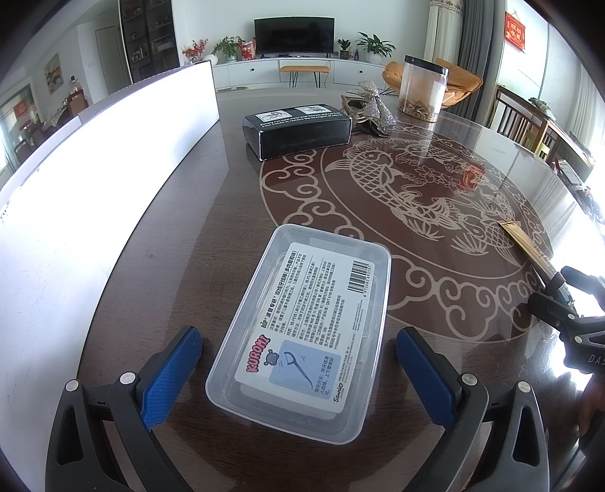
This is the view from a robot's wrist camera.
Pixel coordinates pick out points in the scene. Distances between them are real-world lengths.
how far apart the spot at (136, 126) and the spot at (372, 86)
Round it. Use a full sentence.
=> The real-world distance between the spot at (136, 126) and the spot at (372, 86) is approximately 11 inches.
Is the gap between the camera and the spot at (124, 233) smaller than 2.4 inches? (yes/no)
=> no
in the picture how much farther away the spot at (296, 254) is than the spot at (323, 368)
Round it. Use a full sentence.
=> Relative to the camera, the spot at (296, 254) is deeper than the spot at (323, 368) by 1 inch.
